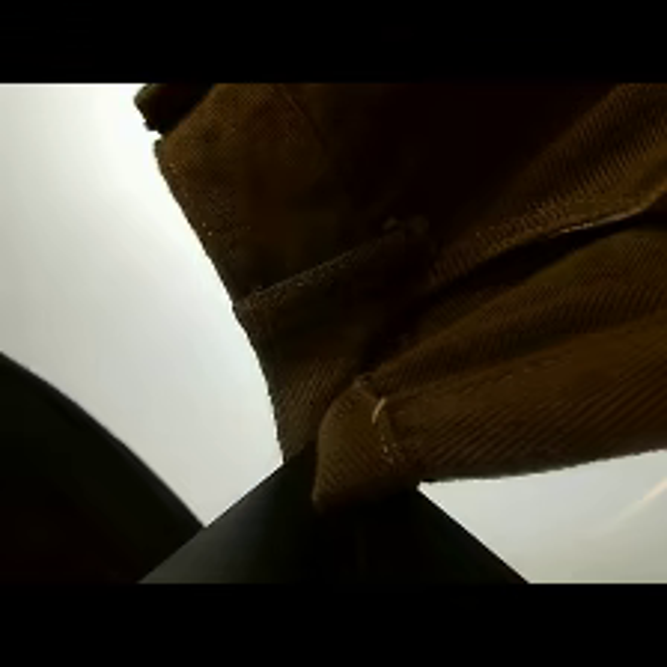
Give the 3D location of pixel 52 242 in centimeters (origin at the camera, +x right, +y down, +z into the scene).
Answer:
(-11.4, -4.5, 31.4)

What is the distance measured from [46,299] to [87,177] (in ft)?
0.21

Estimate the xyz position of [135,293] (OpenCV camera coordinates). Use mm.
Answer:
(-77, -23, 316)

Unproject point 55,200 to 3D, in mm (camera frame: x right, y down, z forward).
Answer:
(-109, -62, 306)

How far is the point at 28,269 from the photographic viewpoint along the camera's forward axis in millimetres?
323

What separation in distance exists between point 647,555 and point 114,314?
25.5 centimetres

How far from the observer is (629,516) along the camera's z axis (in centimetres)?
30.0

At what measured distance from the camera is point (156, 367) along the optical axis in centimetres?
32.8

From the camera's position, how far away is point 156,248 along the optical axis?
0.30m

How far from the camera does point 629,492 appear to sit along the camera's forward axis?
29.5cm

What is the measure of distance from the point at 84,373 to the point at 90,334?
0.068 ft

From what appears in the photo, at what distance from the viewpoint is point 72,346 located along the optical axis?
334 mm

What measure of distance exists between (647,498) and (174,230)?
0.23m

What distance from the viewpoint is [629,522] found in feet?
0.99

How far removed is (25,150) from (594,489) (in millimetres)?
277

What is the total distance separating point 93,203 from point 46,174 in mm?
23

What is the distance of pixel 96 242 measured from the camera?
0.31 meters

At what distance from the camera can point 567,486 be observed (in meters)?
0.30
